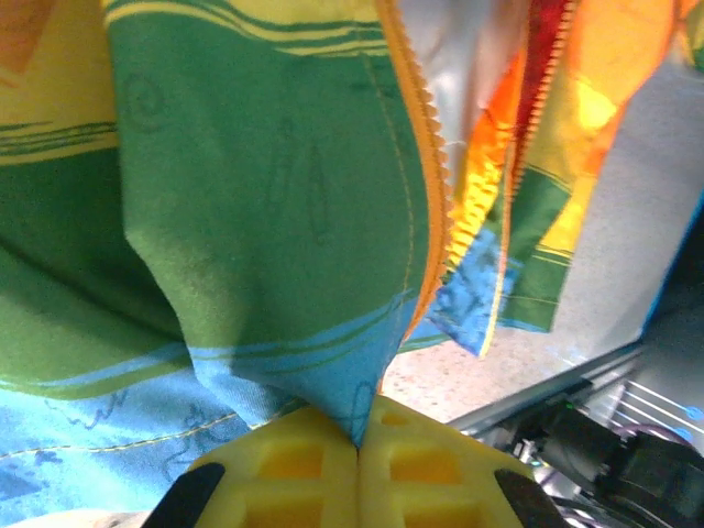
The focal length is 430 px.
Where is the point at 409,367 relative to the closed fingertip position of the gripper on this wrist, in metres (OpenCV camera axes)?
(0.032, 0.025, 0.151)

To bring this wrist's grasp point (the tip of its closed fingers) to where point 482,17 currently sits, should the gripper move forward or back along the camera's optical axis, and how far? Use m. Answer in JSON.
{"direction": "forward", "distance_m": 0.068}

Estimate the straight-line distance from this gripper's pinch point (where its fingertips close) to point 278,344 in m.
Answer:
0.03

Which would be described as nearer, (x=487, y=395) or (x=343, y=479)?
(x=343, y=479)

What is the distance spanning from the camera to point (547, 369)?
396 millimetres

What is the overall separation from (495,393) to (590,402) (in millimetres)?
296

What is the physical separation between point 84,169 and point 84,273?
23mm

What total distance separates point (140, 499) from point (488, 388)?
0.27 metres

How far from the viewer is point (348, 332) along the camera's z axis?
3.06 inches

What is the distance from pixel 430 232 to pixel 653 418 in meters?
0.76

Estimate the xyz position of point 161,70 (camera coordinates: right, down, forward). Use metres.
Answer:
(-0.032, -0.032, 0.071)

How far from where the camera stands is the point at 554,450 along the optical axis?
1.339 ft

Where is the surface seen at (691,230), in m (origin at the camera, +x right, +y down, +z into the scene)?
(0.463, -0.045, 0.577)

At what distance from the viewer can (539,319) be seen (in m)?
0.29

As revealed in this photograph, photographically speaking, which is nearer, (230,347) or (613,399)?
(230,347)

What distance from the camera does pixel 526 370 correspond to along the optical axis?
36.2 centimetres

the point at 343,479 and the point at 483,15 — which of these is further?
the point at 483,15

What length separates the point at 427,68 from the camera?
16.3 centimetres

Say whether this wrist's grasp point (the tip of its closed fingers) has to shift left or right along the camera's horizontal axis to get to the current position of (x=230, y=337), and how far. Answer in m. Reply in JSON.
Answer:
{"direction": "left", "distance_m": 0.023}

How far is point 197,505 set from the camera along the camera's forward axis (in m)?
0.06

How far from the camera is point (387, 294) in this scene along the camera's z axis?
81mm

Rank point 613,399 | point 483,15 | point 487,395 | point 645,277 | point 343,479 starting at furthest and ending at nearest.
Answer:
1. point 613,399
2. point 645,277
3. point 487,395
4. point 483,15
5. point 343,479

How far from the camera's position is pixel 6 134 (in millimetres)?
85

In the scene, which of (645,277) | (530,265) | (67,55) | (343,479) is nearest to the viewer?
(343,479)

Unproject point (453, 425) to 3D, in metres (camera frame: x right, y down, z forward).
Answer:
(0.074, 0.118, 0.310)

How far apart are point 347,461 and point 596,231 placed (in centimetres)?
35.9

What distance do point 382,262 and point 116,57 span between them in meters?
0.06
